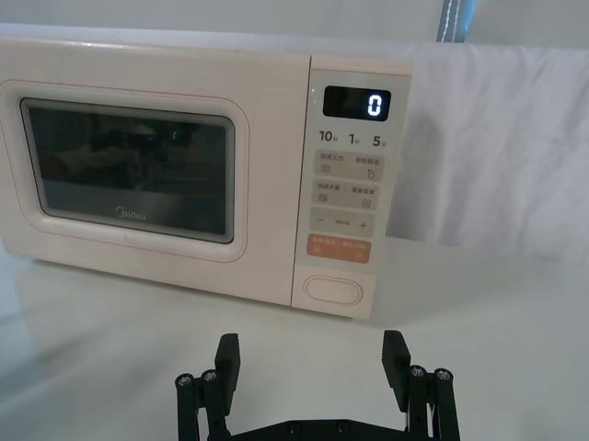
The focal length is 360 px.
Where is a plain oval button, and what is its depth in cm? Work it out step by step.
Position in the image: (331, 288)
Opposite edges: (303, 286), (362, 294)
Apparent size = sqrt((362 - 303)^2 + (294 - 286)^2) = 60 px
Physical size: about 5.7 cm
Depth = focal length * physical size / apparent size = 360 * 5.7 / 60 = 34.2 cm
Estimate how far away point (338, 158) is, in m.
0.309
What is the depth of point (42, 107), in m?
0.343
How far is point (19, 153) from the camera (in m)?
0.363
